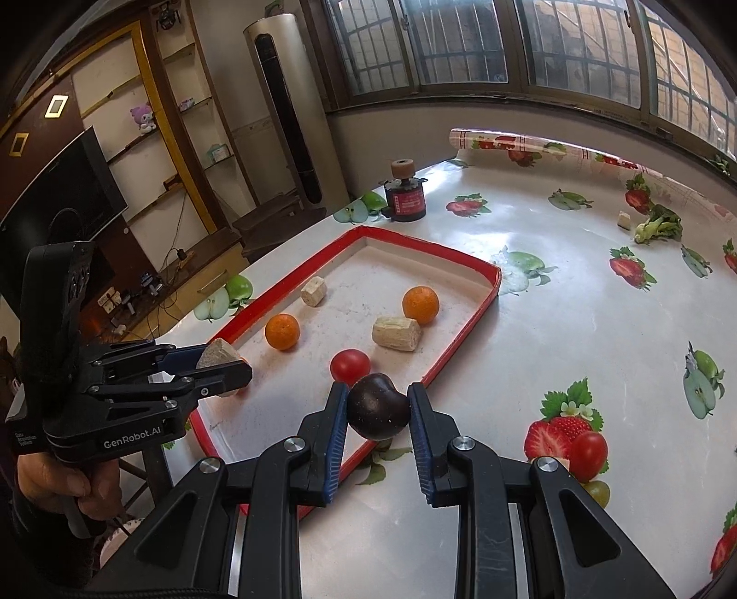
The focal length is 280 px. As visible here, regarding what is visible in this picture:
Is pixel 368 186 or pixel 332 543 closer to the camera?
pixel 332 543

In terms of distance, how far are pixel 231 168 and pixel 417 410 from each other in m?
2.142

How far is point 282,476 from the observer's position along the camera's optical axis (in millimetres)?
61

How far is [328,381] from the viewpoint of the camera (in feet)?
0.795

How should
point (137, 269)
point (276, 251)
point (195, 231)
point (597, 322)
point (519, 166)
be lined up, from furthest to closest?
point (195, 231) > point (137, 269) > point (519, 166) > point (276, 251) > point (597, 322)

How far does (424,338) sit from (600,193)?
1.569ft

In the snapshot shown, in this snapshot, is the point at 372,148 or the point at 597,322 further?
the point at 372,148

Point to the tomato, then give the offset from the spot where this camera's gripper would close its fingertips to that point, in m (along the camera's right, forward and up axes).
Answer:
[350,365], offset (-0.021, 0.089, -0.001)

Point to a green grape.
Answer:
[597, 492]

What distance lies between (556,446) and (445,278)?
20.3cm

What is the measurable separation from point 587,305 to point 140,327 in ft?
6.355

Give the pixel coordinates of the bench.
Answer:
(530, 332)

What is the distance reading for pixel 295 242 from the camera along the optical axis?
39.9 centimetres

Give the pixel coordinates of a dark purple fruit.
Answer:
(379, 406)

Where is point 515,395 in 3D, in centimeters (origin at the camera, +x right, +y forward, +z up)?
(10.9, 19.7, -6.1)

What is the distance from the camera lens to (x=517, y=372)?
209 mm

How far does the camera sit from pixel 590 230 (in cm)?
31.5

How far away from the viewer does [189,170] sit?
1.413 metres

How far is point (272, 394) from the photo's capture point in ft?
0.799

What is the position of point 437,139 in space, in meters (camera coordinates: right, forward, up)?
(0.345, 1.340, 0.999)

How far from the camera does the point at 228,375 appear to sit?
16.2 cm
